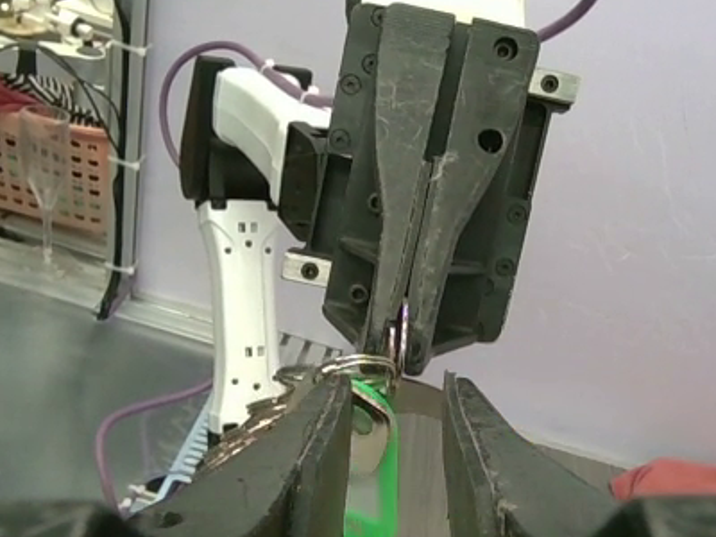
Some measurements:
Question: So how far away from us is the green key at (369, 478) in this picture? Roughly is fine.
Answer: 15 centimeters

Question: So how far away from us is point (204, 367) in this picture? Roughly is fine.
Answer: 85 centimeters

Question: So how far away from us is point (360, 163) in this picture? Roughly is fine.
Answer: 23 centimeters

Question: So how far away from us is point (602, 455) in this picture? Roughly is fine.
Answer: 92 centimeters

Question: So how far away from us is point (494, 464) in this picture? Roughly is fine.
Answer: 9 centimeters

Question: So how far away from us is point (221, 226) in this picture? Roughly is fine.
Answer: 59 centimeters

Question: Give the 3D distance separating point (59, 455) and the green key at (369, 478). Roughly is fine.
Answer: 64 centimeters

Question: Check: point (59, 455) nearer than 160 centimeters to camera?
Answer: Yes

